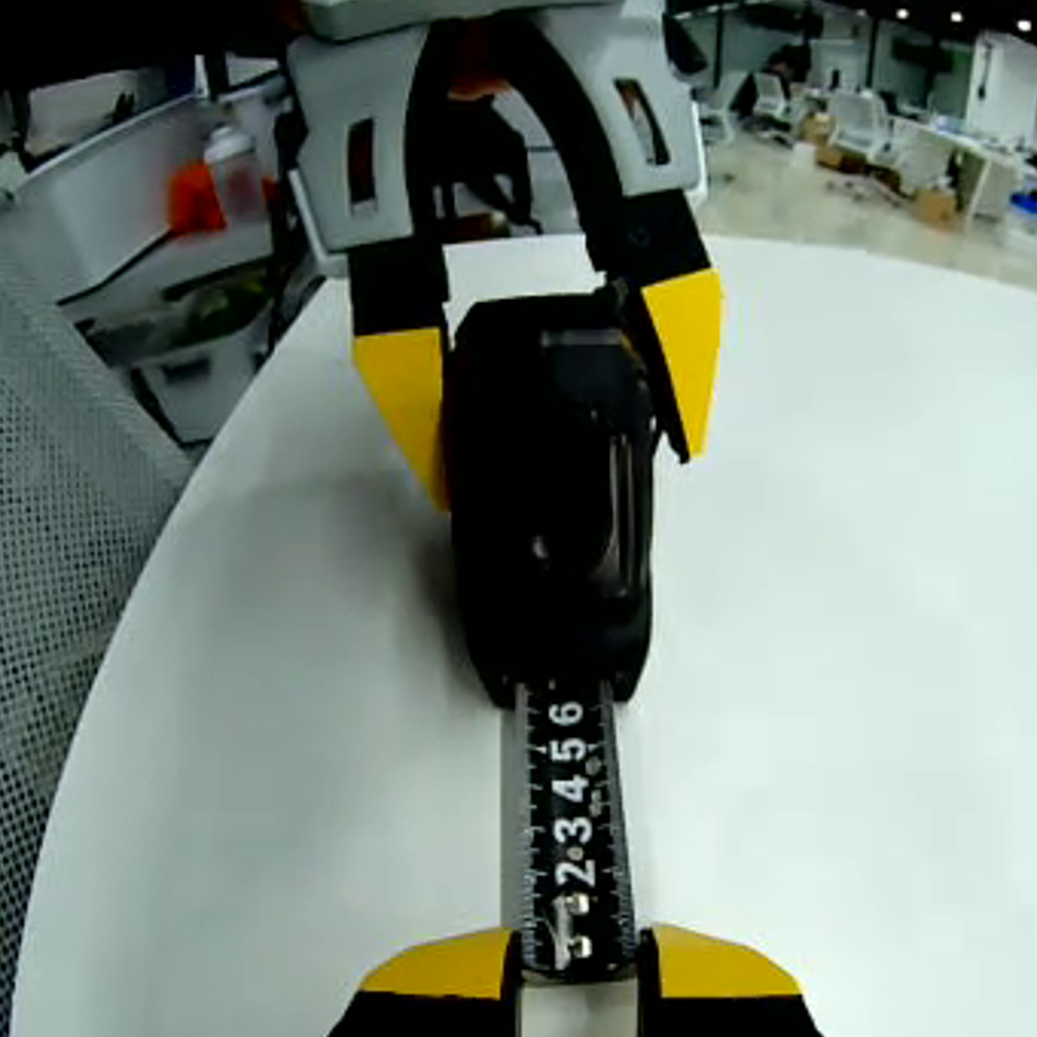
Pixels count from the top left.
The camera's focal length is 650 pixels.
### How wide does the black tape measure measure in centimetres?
2.2 cm, roughly.

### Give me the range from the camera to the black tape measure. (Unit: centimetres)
The black tape measure sits about 12.4 cm away.

